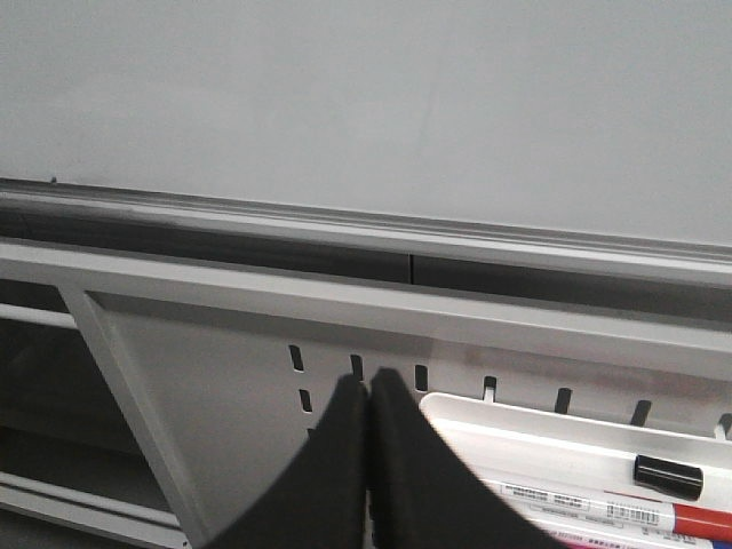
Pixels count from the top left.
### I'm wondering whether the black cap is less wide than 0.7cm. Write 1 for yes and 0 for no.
0

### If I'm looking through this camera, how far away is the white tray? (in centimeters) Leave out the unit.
32.0

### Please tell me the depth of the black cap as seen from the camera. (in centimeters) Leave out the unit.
30.1

